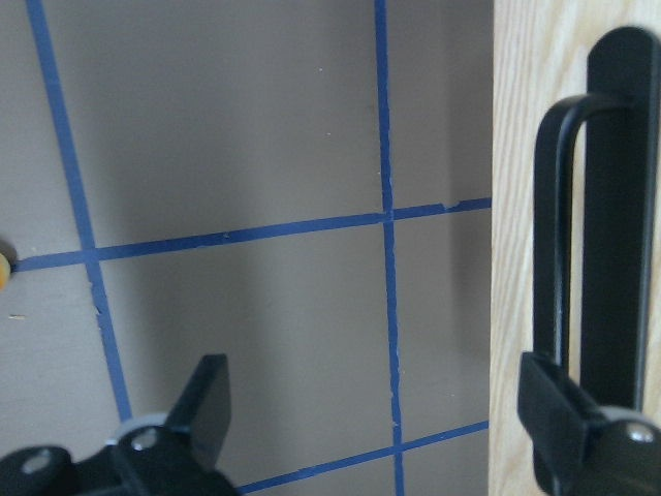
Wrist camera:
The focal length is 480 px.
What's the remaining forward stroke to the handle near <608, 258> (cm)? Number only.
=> 4.8
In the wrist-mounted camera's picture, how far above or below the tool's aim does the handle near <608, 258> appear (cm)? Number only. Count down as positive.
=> -2.5
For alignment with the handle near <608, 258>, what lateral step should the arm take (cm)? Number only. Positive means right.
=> 9.9
